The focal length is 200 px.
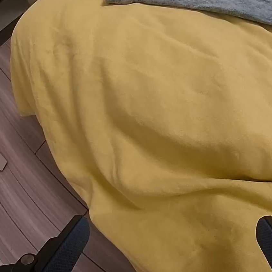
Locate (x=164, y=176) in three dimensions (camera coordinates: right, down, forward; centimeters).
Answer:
(2.6, 3.8, 18.3)

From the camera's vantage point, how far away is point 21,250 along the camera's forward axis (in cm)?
58.1

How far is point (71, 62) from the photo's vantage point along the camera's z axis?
9.42 inches

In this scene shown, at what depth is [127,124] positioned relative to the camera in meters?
0.205

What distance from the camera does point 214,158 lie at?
16.2 cm

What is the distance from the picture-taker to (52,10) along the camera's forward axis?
0.282 metres

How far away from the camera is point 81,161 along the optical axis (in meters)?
0.265

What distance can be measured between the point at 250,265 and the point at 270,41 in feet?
0.854

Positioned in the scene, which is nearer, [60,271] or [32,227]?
[60,271]

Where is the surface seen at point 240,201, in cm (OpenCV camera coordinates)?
(8.6, 5.4, 14.5)

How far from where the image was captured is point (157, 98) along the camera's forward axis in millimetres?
188

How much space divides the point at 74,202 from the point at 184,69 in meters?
0.587

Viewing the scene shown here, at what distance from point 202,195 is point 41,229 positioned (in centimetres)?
65.6

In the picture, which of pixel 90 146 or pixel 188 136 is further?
pixel 90 146

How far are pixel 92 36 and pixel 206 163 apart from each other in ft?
0.676

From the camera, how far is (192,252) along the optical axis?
137mm

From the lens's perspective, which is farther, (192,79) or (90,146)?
(90,146)
